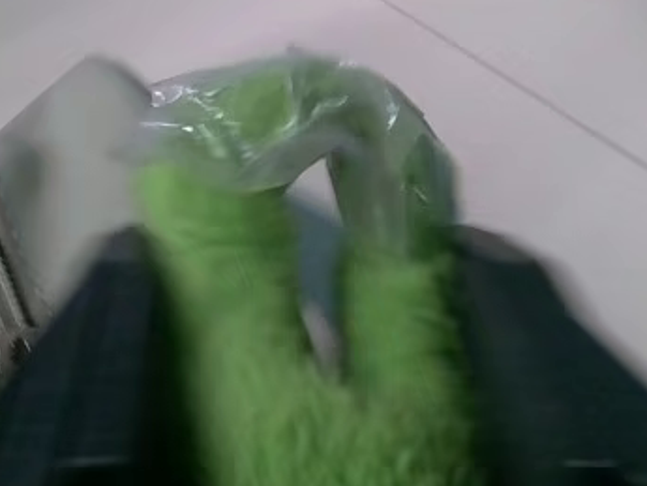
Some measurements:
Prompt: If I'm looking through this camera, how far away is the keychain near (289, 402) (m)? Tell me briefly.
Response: The keychain near (289, 402) has a depth from the camera of 0.069 metres.

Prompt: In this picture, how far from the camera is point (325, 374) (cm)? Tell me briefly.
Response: From the viewpoint of this photo, point (325, 374) is 7.3 centimetres away.

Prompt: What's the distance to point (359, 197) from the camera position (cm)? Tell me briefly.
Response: From the viewpoint of this photo, point (359, 197) is 8.4 centimetres away.

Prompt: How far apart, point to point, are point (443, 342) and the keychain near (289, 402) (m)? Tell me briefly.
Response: The Euclidean distance from point (443, 342) to the keychain near (289, 402) measures 0.018 metres.

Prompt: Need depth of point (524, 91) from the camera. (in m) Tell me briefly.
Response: From where the picture was taken, point (524, 91) is about 0.360 metres away.

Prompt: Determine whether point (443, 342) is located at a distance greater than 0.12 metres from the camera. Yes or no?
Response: No

